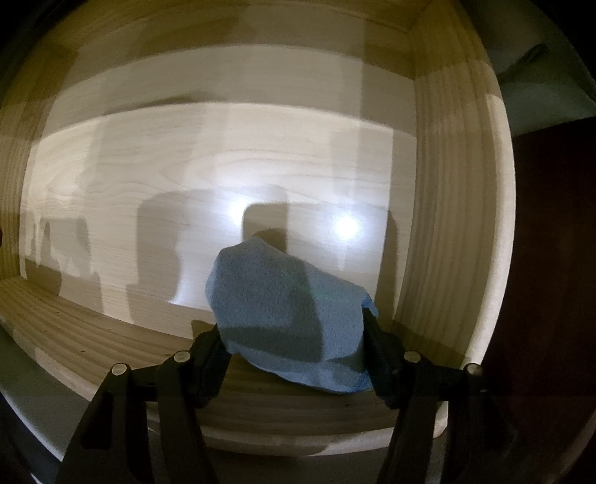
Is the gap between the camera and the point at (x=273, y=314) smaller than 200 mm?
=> yes
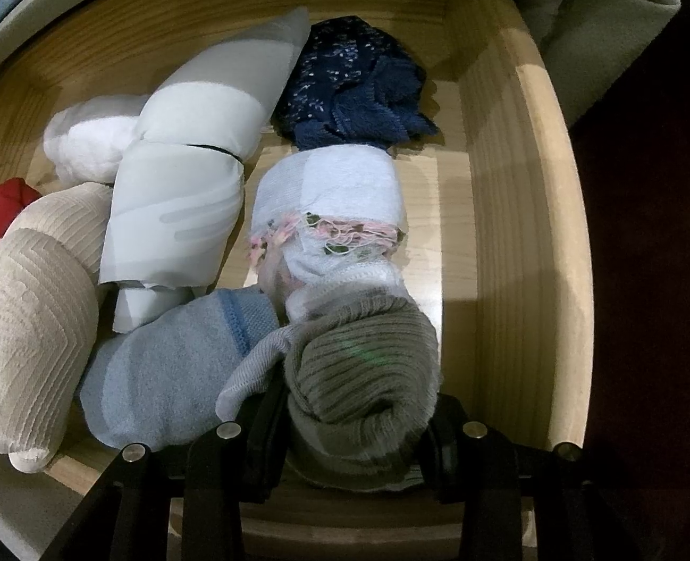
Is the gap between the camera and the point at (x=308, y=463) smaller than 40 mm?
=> no
